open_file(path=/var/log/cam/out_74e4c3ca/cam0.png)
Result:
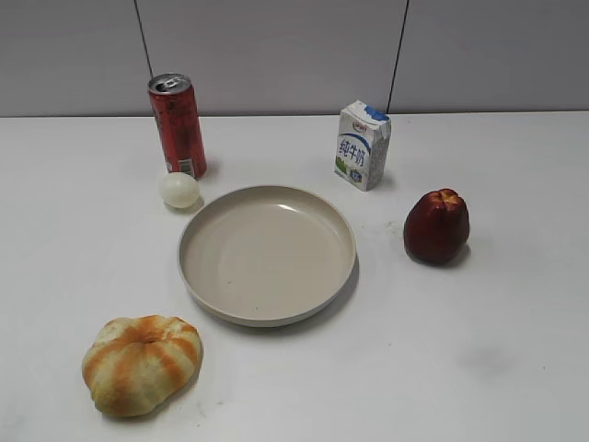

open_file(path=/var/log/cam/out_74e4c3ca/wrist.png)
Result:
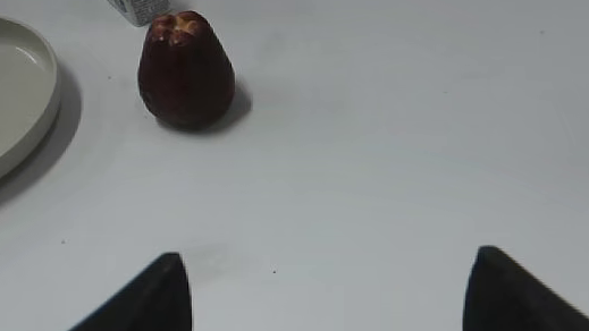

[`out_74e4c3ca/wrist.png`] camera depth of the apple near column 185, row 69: 0.416 m.
